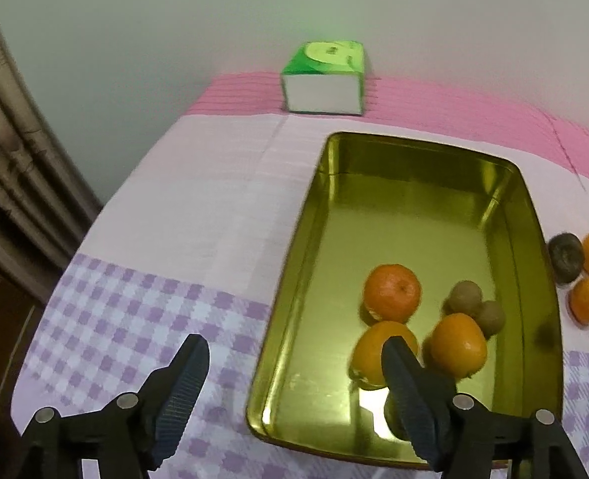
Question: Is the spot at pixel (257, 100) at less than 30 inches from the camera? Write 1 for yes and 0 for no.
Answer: 1

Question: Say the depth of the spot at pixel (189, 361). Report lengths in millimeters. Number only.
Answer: 90

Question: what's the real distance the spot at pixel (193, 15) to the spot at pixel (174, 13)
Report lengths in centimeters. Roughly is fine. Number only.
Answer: 4

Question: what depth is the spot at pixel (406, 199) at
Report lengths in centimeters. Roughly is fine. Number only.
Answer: 26

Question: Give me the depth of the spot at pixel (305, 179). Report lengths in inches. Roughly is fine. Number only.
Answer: 11

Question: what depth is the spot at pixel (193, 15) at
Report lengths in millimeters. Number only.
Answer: 388

